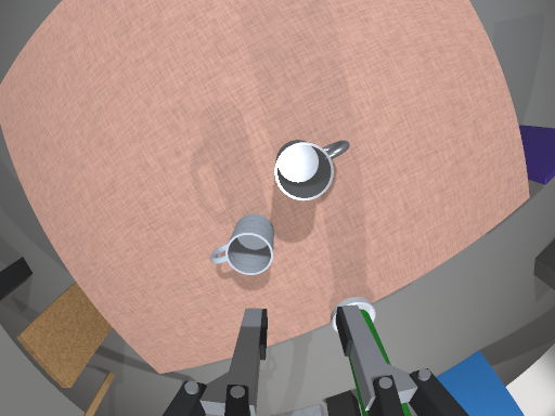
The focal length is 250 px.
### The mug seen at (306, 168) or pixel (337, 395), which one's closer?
mug seen at (306, 168)

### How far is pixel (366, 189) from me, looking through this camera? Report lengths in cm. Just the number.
39.3

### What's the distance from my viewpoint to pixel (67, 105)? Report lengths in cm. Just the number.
34.5

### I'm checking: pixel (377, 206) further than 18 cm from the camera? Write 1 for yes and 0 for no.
1

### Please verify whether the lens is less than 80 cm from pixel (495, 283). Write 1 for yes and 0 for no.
0

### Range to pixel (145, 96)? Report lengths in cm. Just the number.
34.9

